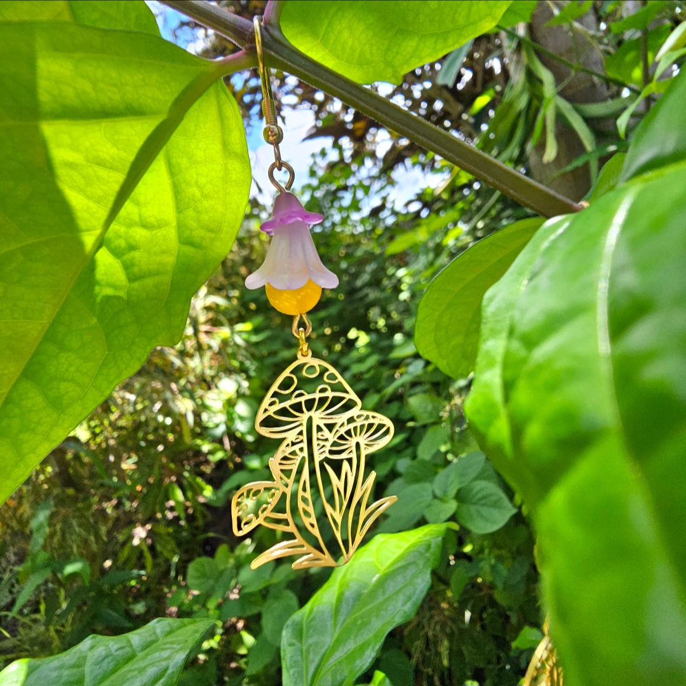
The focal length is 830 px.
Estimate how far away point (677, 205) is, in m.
0.06
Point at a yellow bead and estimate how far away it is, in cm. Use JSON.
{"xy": [294, 298], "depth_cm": 10.7}
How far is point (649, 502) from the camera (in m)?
0.05
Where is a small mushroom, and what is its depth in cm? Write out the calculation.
Pixel: (352, 476)
Opposite edges: (346, 558), (361, 411)
Span in the image = √((361 − 346)² + (558 − 411)²) = 148 px
Physical span ≈ 2.2 cm
Depth = focal length × physical span ÷ span in the image = 830 × 2.2 ÷ 148 = 12.3 cm
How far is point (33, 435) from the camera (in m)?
0.08
